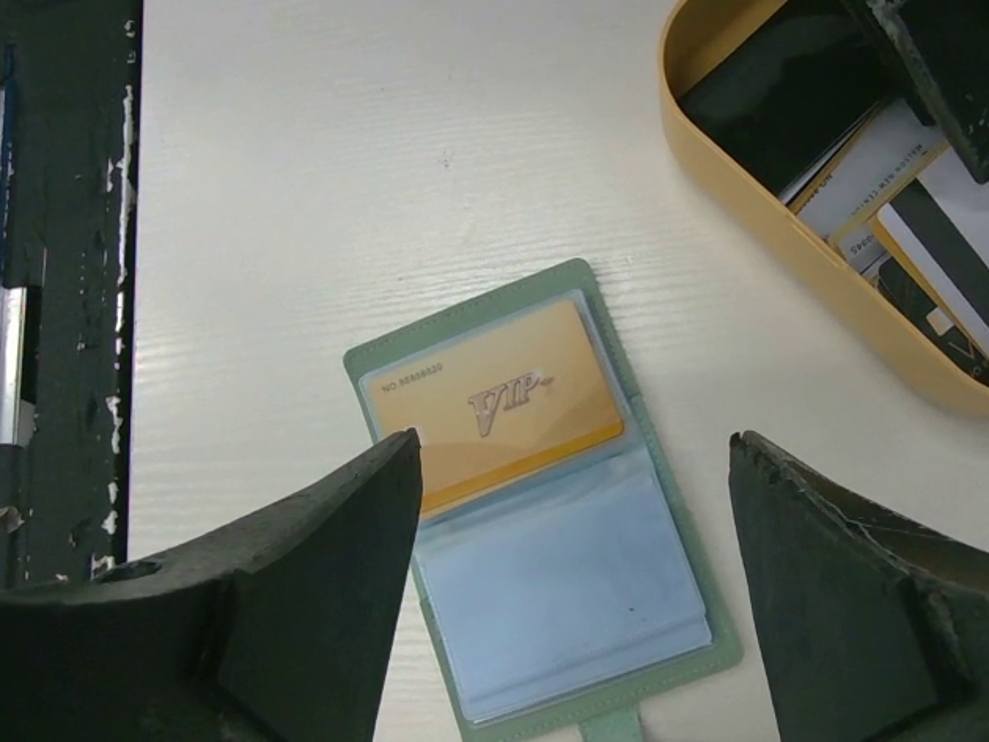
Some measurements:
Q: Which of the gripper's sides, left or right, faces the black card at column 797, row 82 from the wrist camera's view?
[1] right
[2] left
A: 1
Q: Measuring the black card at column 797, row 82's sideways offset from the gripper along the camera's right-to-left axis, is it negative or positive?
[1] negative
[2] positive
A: 1
